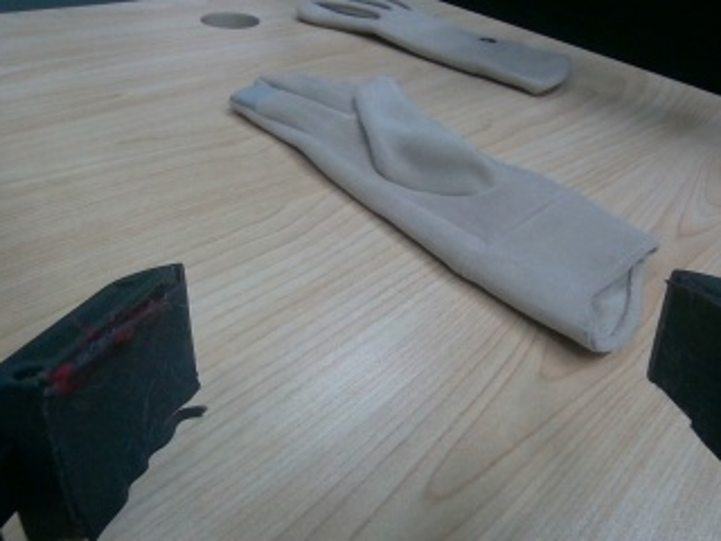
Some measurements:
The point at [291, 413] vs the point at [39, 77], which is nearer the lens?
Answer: The point at [291, 413].
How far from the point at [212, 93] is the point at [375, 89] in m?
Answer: 0.108 m.
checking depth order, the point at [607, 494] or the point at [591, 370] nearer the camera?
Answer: The point at [607, 494].
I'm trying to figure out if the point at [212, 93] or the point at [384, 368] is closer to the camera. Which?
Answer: The point at [384, 368].
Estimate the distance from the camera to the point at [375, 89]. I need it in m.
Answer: 0.270 m.
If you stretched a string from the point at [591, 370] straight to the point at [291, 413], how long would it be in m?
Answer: 0.101 m.
